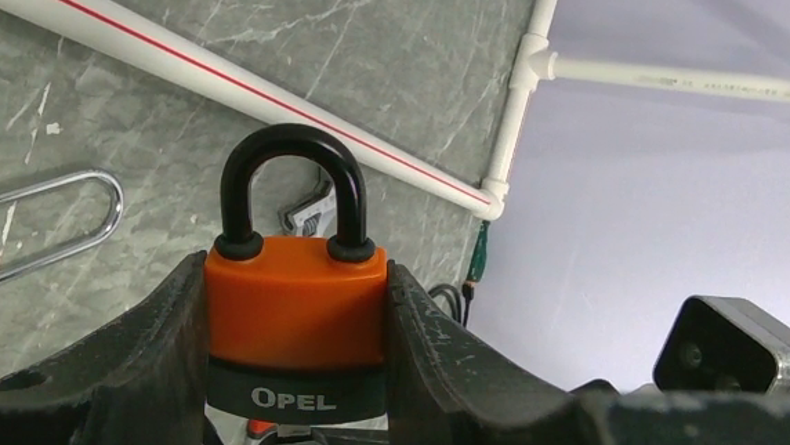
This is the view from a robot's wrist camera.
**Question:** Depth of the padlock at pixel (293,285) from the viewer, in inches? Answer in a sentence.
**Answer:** From the viewpoint of this photo, the padlock at pixel (293,285) is 5.1 in away.

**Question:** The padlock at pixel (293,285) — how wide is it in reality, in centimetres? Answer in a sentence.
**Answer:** A grasp on the padlock at pixel (293,285) requires a jaw opening of about 4.0 cm.

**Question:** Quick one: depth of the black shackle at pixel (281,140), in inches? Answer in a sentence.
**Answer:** The black shackle at pixel (281,140) sits 4.8 in from the camera.

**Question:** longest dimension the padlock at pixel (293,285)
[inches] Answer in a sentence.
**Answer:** The span of the padlock at pixel (293,285) along its longest direction is 2.7 in.

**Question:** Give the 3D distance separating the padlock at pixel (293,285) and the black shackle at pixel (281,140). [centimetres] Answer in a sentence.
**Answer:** The estimated distance from the black shackle at pixel (281,140) to the padlock at pixel (293,285) is 3.1 cm.

